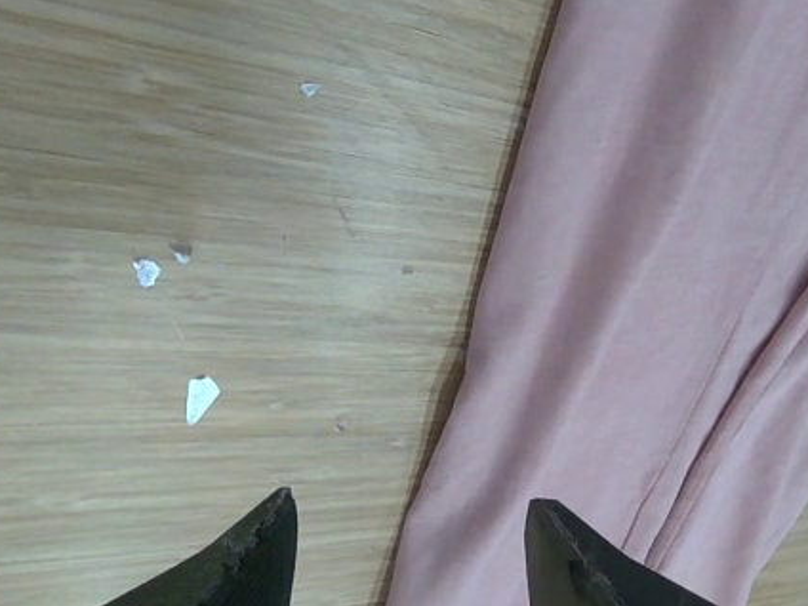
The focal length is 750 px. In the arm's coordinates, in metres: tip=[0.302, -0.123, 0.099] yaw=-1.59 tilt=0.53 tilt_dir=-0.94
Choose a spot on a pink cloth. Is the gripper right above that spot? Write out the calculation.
Pink cloth: pixel (767, 136)
Spot straight below the gripper: (287, 326)
Offset right in the image ≈ 0.165 m
Offset up in the image ≈ 0.041 m
Image right, in the arm's axes = (cos(yaw), sin(yaw)) = (cos(-1.59), sin(-1.59)) = (-0.019, -1.000)
Image up, in the arm's axes = (-sin(yaw), cos(yaw)) = (1.000, -0.019)
Move = offset right × image right + offset up × image up = 0.165 × (-0.019, -1.000) + 0.041 × (1.000, -0.019) = (0.038, -0.166) m
Goal = tip + move = (0.302, -0.123) + (0.038, -0.166) = (0.340, -0.289) m
Distance to move = √(0.038² + (-0.166)²) = 0.170 m
Lined up (within 0.02 m)? 0.170 ≥ 0.02, so no
